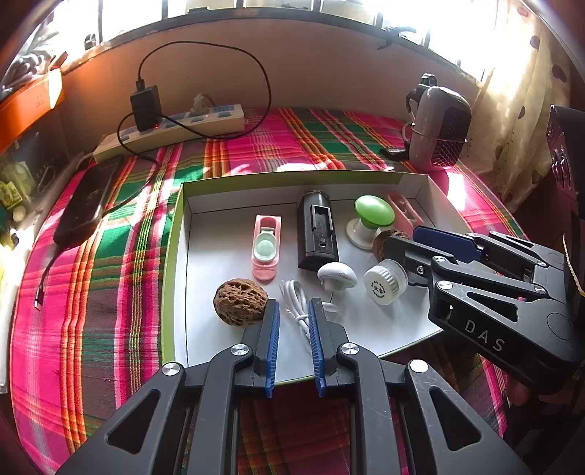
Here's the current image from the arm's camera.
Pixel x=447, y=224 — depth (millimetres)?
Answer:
186 mm
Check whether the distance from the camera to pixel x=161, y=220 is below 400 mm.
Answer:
yes
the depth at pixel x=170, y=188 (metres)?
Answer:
0.207 m
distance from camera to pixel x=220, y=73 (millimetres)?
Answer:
305 mm
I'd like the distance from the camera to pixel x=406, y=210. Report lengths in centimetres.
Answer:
19.2 cm
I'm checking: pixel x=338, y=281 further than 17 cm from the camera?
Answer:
no
